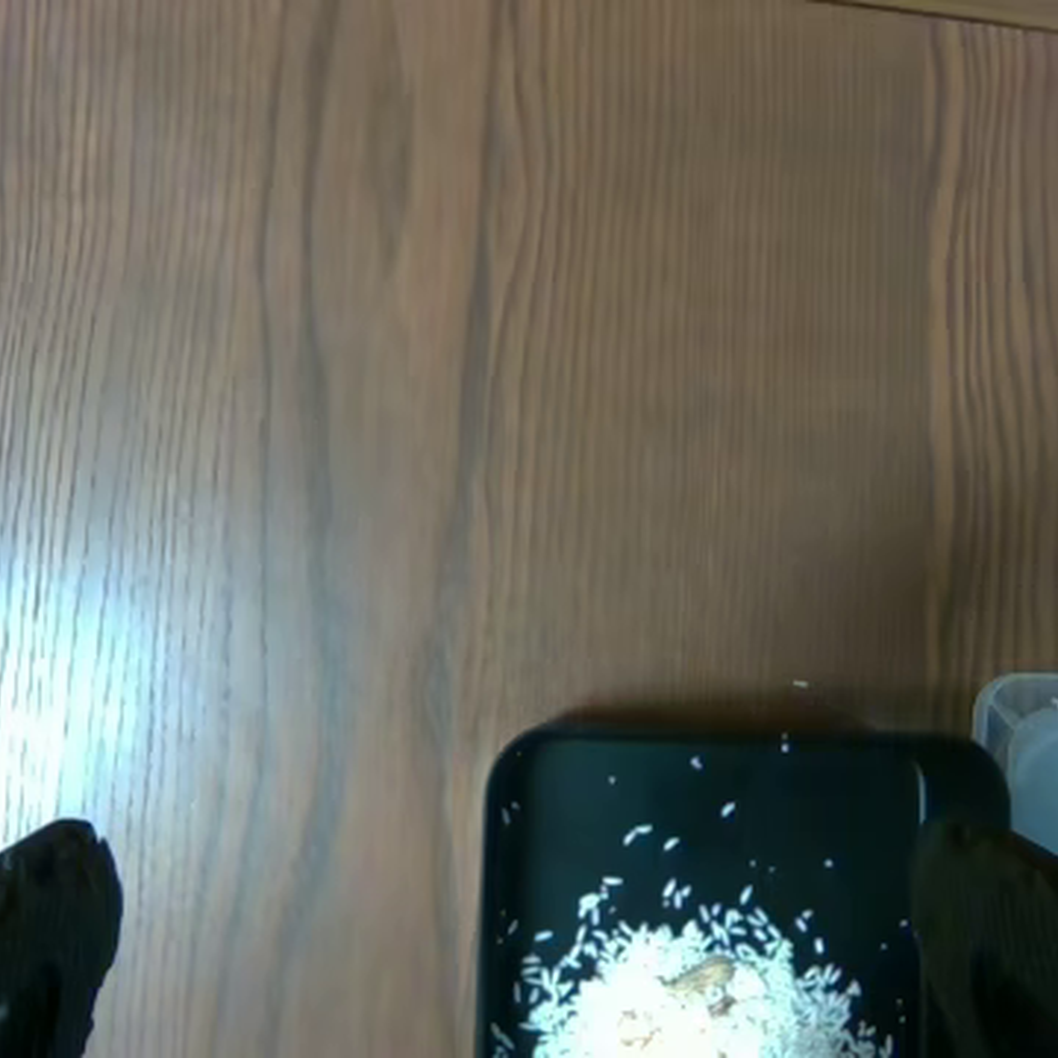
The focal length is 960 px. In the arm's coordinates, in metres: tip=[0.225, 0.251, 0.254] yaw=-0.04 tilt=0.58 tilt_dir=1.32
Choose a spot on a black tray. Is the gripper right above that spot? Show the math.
Black tray: at (836, 794)
Where the gripper would land: (402, 699)
Offset right in the picture ≈ 0.169 m
Offset up in the picture ≈ -0.036 m
Picture right, in the arm's axes = (cos(yaw), sin(yaw)) = (cos(-0.04), sin(-0.04)) = (0.999, -0.040)
Picture up, in the arm's axes = (-sin(yaw), cos(yaw)) = (0.040, 0.999)
Move = offset right × picture right + offset up × picture up = 0.169 × (0.999, -0.040) + (-0.036) × (0.040, 0.999) = (0.167, -0.043) m
Goal = tip + move = (0.225, 0.251) + (0.167, -0.043) = (0.392, 0.208) m
Length of the move = √(0.167² + (-0.043)²) = 0.172 m
Lined up (within 0.02 m)? 0.172 ≥ 0.02, so no
